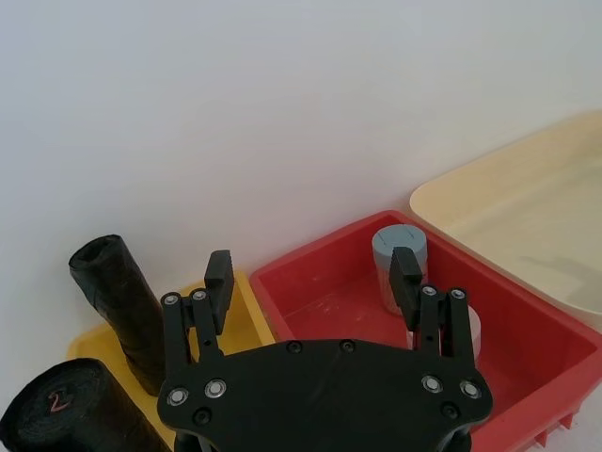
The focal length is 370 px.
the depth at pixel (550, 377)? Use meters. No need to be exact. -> Its depth is about 0.27 meters.
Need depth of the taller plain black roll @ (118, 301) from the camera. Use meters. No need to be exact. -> Estimated at 0.30 meters.
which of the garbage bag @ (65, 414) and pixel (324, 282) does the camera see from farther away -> Probably pixel (324, 282).
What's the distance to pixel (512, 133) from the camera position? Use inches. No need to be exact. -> About 19 inches from the camera.
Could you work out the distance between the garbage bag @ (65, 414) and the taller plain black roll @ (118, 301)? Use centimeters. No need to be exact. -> Somewhere around 14 centimeters.
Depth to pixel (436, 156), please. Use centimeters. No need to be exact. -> Depth: 44 centimeters.
